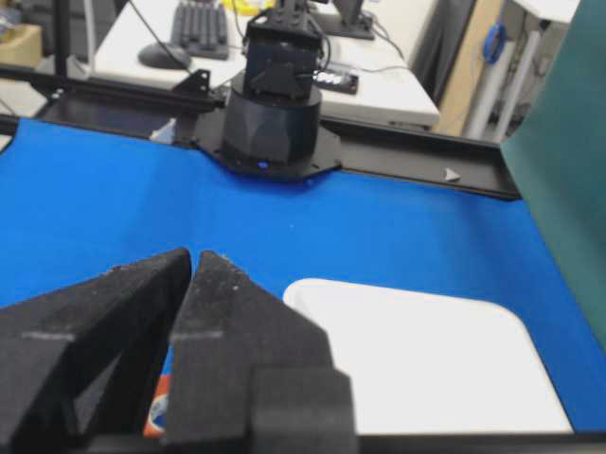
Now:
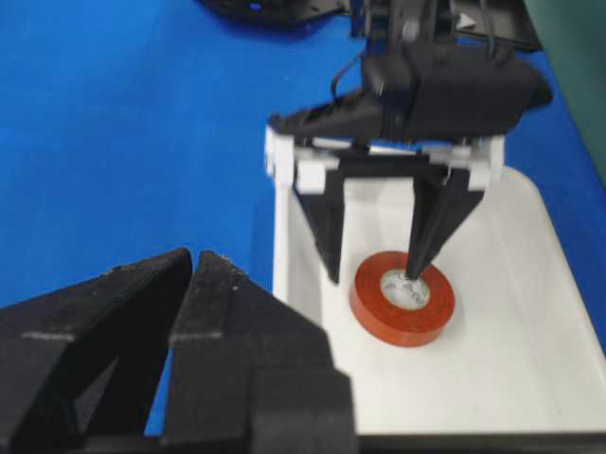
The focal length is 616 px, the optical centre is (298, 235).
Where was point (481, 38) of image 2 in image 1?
[464, 188]
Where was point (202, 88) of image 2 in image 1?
[216, 235]
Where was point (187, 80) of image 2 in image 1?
[204, 229]
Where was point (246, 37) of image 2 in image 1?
[256, 191]
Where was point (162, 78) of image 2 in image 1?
[181, 227]
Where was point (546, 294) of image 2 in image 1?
[539, 420]
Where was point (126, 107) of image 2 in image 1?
[149, 252]
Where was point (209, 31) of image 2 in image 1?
[223, 186]
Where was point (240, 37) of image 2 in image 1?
[250, 191]
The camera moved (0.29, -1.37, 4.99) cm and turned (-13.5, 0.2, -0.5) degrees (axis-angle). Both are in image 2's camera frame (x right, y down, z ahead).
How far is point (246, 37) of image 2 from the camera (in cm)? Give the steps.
Same point in image 1: (256, 191)
Lens distortion: small
Without the rotation = (256, 191) rotated by (13.5, -0.2, 0.5) degrees = (253, 39)
Disparity in x = 253 - 246 = 7 px, too small to triangulate
Estimated depth ≈ 65.9 cm
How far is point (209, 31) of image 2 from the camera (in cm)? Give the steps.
Same point in image 1: (223, 186)
Lens distortion: small
Without the rotation = (223, 186) rotated by (13.5, -0.2, 0.5) degrees = (218, 34)
Disparity in x = 218 - 209 = 9 px, too small to triangulate
Estimated depth ≈ 65.3 cm
